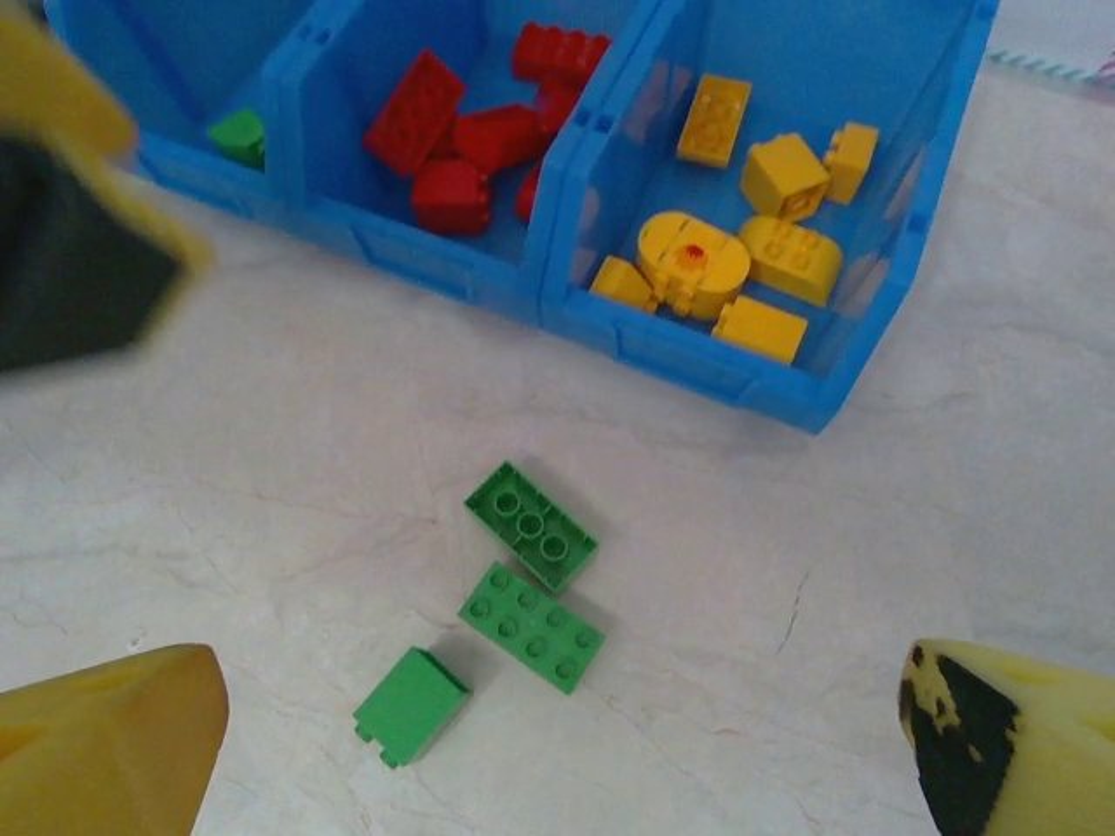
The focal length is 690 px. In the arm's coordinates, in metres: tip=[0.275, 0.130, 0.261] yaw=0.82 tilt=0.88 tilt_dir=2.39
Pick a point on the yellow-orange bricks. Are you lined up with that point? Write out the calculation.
Yellow-orange bricks: pixel (784, 175)
Spot straight below the gripper: (562, 713)
Error right in the picture ~ 0.132 m
Error up in the picture ~ 0.283 m
Picture right, in the arm's axes = (cos(yaw), sin(yaw)) = (cos(0.82), sin(0.82)) = (0.682, 0.731)
Picture up, in the arm's axes = (-sin(yaw), cos(yaw)) = (-0.731, 0.682)
Move = error right * picture right + error up * picture up = 0.132 * (0.682, 0.731) + 0.283 * (-0.731, 0.682) = (-0.117, 0.289) m
Goal = tip + move = (0.275, 0.130) + (-0.117, 0.289) = (0.158, 0.419) m
Distance to move = sqrt((-0.117)**2 + 0.289**2) = 0.312 m
Lined up (within 0.02 m)? 0.312 >= 0.02, so no
